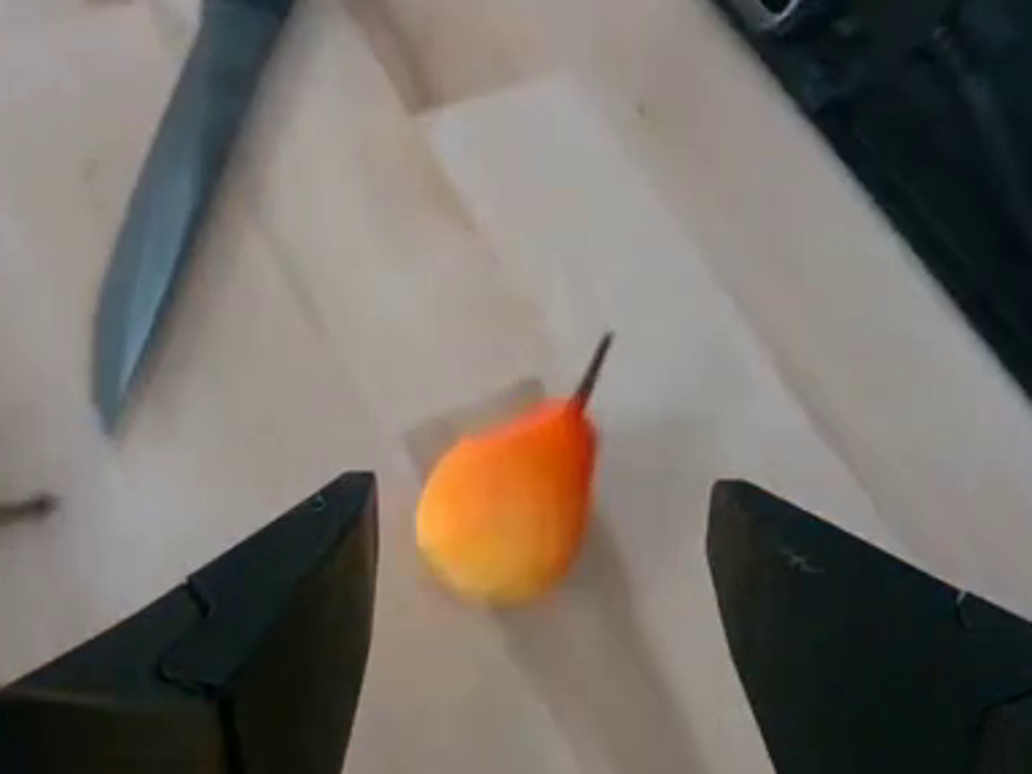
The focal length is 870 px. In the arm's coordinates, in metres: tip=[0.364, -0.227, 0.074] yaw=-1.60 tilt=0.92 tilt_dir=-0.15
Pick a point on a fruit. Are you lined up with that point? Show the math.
Fruit: at (503, 506)
Going straight down, the gripper lands at: (474, 654)
Gap right in the image ≈ 0.001 m
Gap up in the image ≈ 0.019 m
Image right, in the arm's axes = (cos(yaw), sin(yaw)) = (cos(-1.60), sin(-1.60)) = (-0.029, -1.000)
Image up, in the arm's axes = (-sin(yaw), cos(yaw)) = (1.000, -0.029)
Move = gap right * image right + gap up * image up = 0.001 * (-0.029, -1.000) + 0.019 * (1.000, -0.029) = (0.019, -0.002) m
Target = tip + move = (0.364, -0.227) + (0.019, -0.002) = (0.383, -0.229) m
Distance to move = sqrt(0.019^2 + (-0.002)^2) = 0.019 m
Lined up (within 0.02 m)? 0.019 < 0.02, so yes
